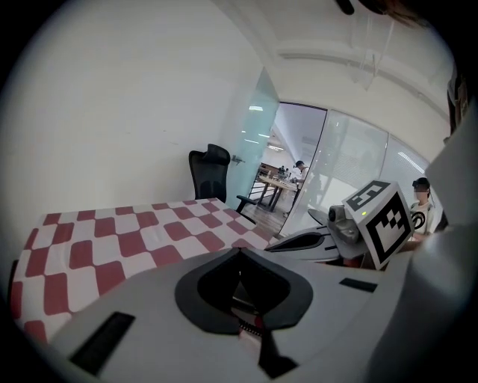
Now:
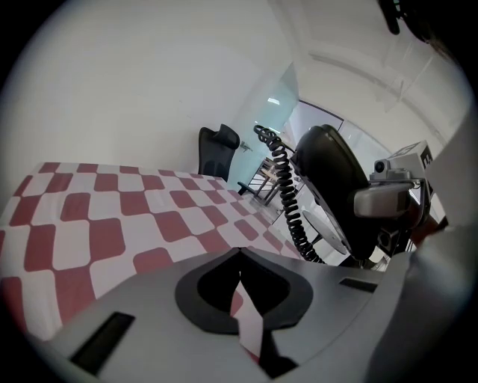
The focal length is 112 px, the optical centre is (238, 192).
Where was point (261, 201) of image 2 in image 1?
[266, 208]
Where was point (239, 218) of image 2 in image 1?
[237, 237]
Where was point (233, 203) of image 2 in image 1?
[229, 222]
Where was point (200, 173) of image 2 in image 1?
[197, 195]
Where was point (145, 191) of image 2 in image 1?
[140, 230]
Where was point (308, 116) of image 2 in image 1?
[293, 114]
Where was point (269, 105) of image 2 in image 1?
[252, 114]
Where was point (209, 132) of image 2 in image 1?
[198, 154]
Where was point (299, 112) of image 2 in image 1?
[283, 113]
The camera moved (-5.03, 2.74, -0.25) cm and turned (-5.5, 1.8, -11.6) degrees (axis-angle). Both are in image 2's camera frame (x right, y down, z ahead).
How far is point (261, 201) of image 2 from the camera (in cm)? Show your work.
In image 1: (266, 208)
Lens distortion: small
Corrected for the turn = (266, 208) rotated by (5.5, -1.8, 11.6) degrees = (259, 202)
Disparity in x = 259 - 261 = -2 px, too small to triangulate
Estimated depth ≈ 321.1 cm
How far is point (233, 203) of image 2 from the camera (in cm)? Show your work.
In image 1: (229, 222)
Lens distortion: small
Corrected for the turn = (229, 222) rotated by (5.5, -1.8, 11.6) degrees = (221, 208)
Disparity in x = 221 - 233 = -12 px
Pixels from centre = 221 - 238 = -17 px
Depth = (focal length * move right - pixels from centre * move ahead) / disparity = (112 * (-5.03) - (-17) * (-0.25)) / (-12) = (-563.36 - 4.25) / (-12) = -567.61 / (-12) = 47.3 cm
